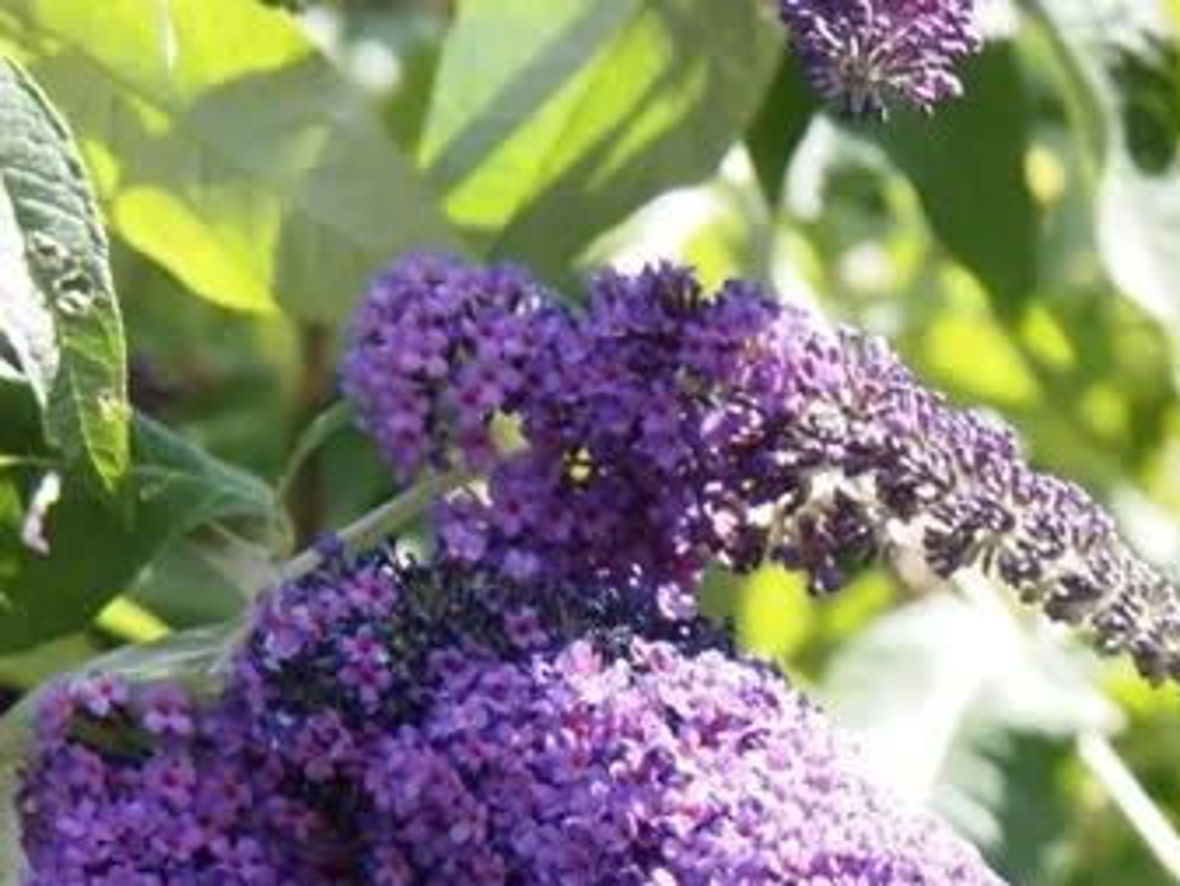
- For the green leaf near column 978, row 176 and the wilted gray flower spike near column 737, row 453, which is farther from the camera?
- Of the green leaf near column 978, row 176 and the wilted gray flower spike near column 737, row 453, the one with the larger depth is the green leaf.
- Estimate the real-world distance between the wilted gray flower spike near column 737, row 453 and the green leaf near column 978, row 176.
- A straight line from the wilted gray flower spike near column 737, row 453 to the green leaf near column 978, row 176 would be 19.8 cm long.
